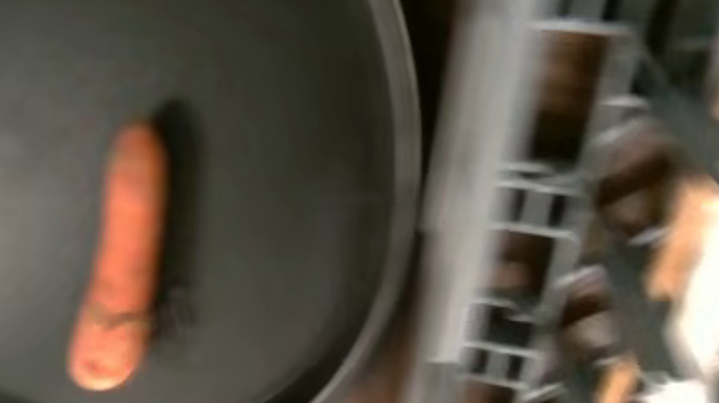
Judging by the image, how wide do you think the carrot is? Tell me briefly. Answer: Maybe 2.5 centimeters.
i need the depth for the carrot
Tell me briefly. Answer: 28.2 centimeters from the camera.
